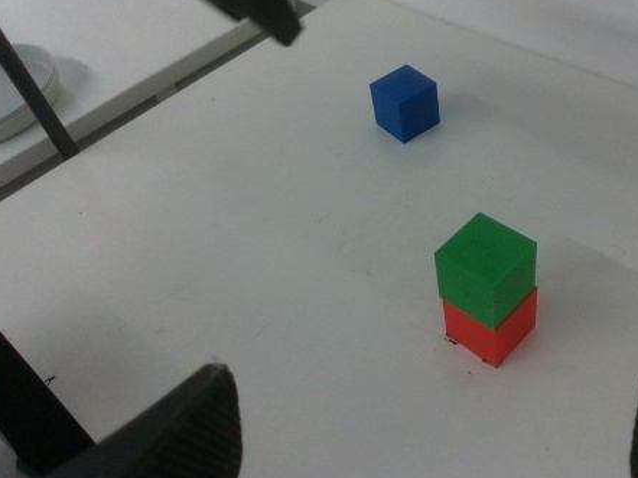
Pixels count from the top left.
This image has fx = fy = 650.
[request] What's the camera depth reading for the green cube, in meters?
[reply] 0.435
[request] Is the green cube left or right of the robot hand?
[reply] right
